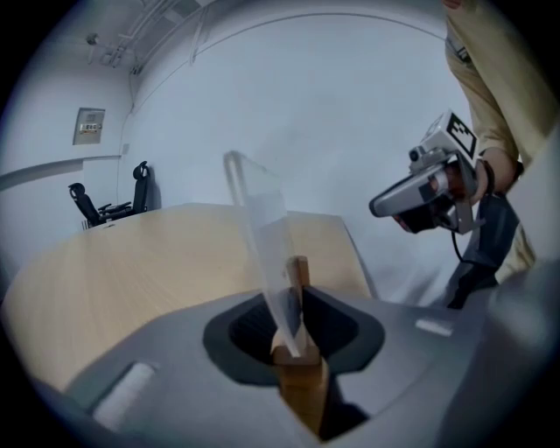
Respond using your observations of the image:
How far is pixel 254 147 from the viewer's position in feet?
2.083

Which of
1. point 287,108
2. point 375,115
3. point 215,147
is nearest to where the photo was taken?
point 375,115

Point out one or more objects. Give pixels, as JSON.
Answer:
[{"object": "clear upright sheet", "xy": [261, 230]}]

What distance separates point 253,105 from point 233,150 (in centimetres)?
27.6

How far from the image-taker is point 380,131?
44.6 centimetres

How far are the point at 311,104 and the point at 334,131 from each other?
180 mm

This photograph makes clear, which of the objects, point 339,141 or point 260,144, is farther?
point 260,144

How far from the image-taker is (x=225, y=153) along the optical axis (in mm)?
689

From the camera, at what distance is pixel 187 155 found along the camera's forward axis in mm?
774

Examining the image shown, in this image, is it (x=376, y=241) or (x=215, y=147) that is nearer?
(x=376, y=241)

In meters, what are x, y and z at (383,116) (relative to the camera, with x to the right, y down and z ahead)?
(0.451, -0.478, 0.420)

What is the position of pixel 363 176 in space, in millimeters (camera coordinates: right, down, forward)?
(352, -202, 523)

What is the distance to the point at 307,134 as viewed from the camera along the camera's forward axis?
54.8 cm

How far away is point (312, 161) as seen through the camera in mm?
573

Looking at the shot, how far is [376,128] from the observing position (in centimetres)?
44.7

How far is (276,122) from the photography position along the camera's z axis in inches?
22.44

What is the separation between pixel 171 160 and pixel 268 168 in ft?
2.988

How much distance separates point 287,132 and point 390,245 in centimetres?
75.2
